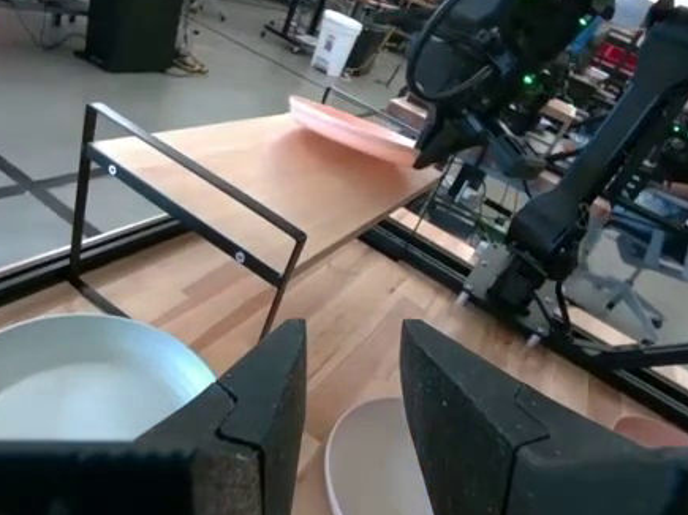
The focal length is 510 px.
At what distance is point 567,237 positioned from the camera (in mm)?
650

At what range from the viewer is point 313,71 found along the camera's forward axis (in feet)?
16.09

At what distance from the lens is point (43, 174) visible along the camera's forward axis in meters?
2.12

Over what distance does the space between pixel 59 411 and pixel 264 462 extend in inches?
14.37

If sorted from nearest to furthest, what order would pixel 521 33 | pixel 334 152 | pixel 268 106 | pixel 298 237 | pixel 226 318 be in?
pixel 298 237 → pixel 521 33 → pixel 226 318 → pixel 334 152 → pixel 268 106

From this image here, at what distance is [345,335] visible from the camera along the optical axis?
56.6 centimetres

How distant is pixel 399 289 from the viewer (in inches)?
27.37

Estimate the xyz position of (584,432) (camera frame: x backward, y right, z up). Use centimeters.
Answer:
(-6.4, 2.9, -2.1)

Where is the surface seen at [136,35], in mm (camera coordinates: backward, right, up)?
(-3377, -1412, 1513)

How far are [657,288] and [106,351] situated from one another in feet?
12.72

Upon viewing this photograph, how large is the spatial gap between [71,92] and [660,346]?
320.5cm

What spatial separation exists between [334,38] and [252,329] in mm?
4748

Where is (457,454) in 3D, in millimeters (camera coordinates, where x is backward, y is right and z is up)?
(-76, 17, -29)

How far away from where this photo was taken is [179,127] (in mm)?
3063

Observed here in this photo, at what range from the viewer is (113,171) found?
0.39m

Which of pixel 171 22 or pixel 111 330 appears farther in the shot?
pixel 171 22

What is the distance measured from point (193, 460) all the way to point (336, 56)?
5.15 meters

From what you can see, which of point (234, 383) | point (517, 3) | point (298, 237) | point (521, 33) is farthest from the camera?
point (521, 33)

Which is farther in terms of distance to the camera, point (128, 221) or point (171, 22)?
point (171, 22)

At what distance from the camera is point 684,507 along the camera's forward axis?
0.04 metres

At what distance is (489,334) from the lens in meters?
0.69

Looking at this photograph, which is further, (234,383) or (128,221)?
(128,221)

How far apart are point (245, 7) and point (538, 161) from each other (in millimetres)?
5408
